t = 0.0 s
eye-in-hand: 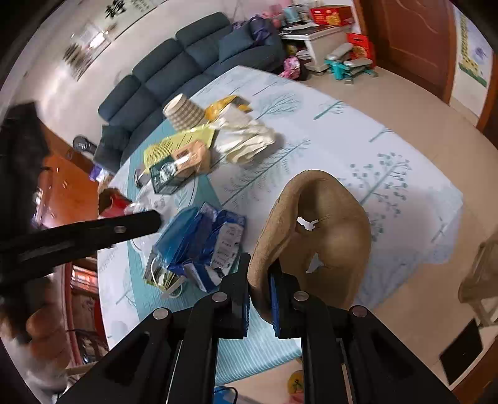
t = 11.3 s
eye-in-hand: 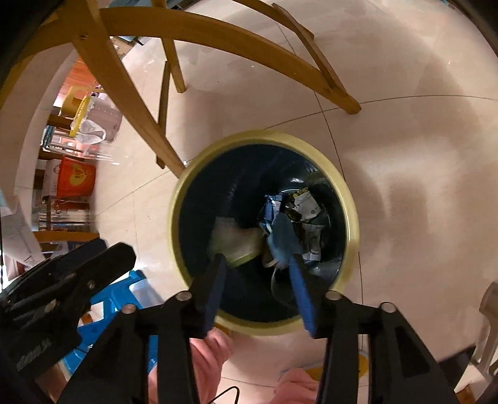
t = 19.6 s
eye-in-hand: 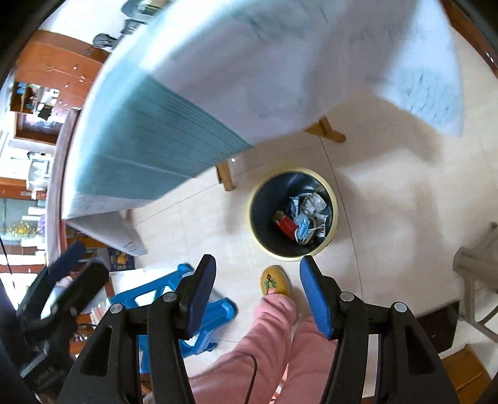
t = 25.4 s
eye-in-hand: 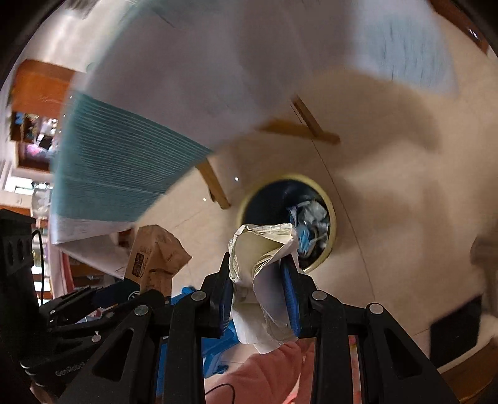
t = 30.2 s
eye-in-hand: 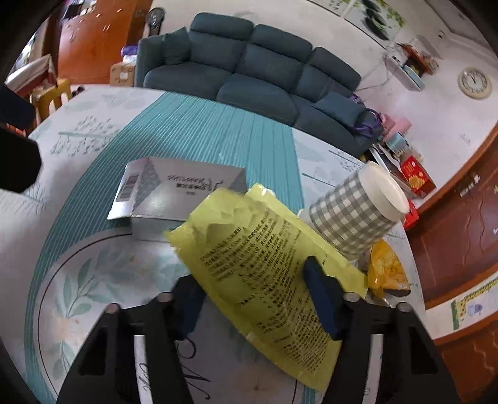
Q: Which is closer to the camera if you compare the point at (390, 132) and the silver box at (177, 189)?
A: The silver box at (177, 189) is in front.
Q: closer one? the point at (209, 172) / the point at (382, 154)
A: It looks like the point at (209, 172) is nearer.
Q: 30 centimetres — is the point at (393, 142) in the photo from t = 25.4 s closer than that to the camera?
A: no
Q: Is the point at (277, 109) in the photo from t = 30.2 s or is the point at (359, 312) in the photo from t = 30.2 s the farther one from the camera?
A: Probably the point at (277, 109) in the photo from t = 30.2 s.
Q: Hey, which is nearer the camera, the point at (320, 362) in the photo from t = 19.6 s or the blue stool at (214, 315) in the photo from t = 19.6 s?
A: The point at (320, 362) in the photo from t = 19.6 s is the nearer one.
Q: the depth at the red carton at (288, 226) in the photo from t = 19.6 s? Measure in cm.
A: It's 64.0 centimetres away.
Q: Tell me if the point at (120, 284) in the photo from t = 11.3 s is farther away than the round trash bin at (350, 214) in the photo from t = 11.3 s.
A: yes
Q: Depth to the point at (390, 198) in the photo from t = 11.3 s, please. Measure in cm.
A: I'd say 35.4 centimetres.
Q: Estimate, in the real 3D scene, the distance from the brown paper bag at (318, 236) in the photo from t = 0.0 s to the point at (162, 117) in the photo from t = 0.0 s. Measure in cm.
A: roughly 176.2 centimetres
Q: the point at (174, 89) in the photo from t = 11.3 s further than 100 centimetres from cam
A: no
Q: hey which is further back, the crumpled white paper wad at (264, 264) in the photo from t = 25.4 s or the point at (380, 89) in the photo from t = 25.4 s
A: The point at (380, 89) in the photo from t = 25.4 s is farther.
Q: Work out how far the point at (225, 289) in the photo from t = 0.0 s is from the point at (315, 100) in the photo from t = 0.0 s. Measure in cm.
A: That's roughly 30.6 centimetres.
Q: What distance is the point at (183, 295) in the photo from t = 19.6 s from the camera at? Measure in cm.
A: It's about 7.7 centimetres away.
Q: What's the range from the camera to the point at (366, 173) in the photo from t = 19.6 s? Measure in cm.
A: Approximately 58.7 centimetres.
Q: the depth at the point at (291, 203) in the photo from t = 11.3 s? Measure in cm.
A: Maybe 38.9 centimetres.
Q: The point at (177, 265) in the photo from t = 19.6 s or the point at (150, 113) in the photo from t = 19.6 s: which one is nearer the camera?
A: The point at (150, 113) in the photo from t = 19.6 s, I think.
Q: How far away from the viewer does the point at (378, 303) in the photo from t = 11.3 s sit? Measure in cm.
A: Depth: 36.1 centimetres.
